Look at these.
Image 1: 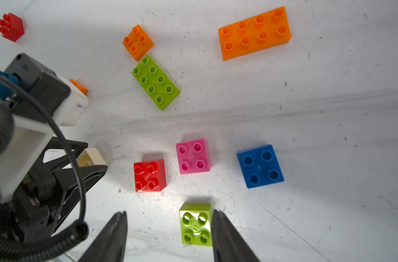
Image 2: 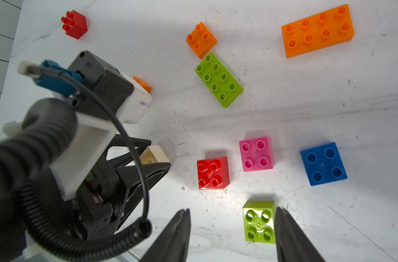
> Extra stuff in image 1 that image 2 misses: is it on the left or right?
Right.
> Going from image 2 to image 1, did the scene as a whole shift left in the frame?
Yes.
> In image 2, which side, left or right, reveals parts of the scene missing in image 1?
Left.
